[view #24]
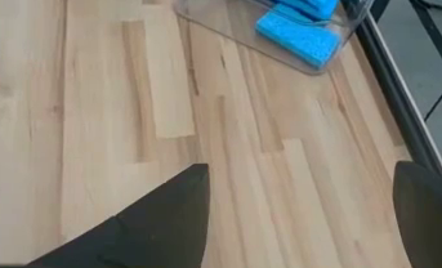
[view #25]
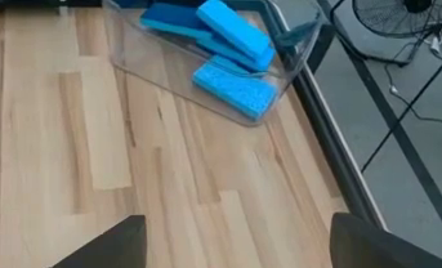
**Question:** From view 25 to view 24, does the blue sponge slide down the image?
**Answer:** No

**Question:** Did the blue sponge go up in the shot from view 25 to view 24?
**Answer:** Yes

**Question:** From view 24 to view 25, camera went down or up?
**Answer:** Up

